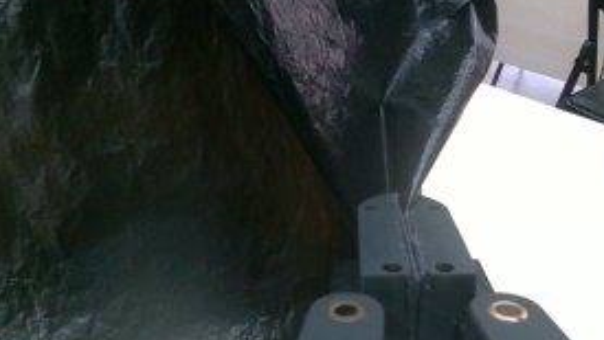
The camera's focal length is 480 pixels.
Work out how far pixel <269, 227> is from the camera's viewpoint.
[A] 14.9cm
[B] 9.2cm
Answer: A
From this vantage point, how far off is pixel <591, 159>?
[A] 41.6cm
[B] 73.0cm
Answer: A
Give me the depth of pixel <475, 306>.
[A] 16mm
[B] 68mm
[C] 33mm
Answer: B
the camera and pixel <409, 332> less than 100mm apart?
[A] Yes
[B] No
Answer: A
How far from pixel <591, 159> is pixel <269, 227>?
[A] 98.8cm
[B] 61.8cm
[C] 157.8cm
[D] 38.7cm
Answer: D
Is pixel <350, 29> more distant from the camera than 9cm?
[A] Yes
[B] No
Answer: A
